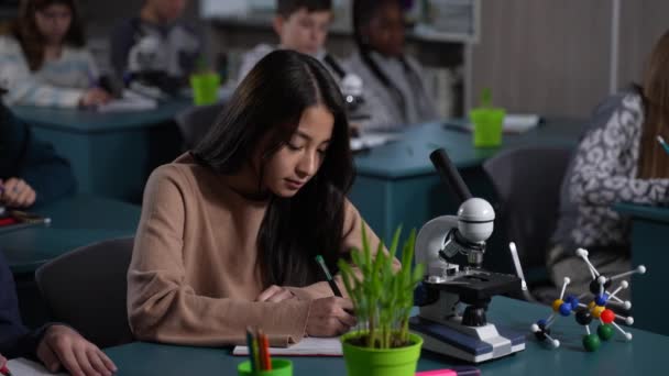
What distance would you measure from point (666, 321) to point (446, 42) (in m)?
3.52

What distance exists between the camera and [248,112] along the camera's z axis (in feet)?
5.86

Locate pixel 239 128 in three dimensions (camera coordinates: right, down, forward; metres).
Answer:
(-0.17, -0.11, 1.80)

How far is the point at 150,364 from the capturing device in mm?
1530

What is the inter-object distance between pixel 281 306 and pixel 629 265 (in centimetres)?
140

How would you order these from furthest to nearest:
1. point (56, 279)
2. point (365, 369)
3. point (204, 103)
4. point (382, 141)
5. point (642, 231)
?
point (204, 103) → point (382, 141) → point (642, 231) → point (56, 279) → point (365, 369)

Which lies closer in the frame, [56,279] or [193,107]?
[56,279]

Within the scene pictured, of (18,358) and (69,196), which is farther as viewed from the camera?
(69,196)

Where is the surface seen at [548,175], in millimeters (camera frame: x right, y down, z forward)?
(636, -38, 3012)

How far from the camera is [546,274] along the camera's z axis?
302 cm

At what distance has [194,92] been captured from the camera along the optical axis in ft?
15.7

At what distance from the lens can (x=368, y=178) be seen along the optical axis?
322 centimetres

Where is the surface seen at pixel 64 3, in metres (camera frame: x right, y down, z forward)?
(-1.26, -0.86, 4.73)

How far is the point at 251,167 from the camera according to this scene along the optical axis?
1861 millimetres

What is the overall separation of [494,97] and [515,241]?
2.32m

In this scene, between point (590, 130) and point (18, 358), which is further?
point (590, 130)

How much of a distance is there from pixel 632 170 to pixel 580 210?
176mm

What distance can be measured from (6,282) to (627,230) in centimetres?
171

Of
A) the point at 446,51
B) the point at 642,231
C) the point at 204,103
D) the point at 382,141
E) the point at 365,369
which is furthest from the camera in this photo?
the point at 446,51

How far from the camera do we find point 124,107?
4.59 metres

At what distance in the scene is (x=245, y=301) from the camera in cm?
167

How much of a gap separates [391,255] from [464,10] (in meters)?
4.21

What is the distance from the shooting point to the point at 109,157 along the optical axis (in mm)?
4215
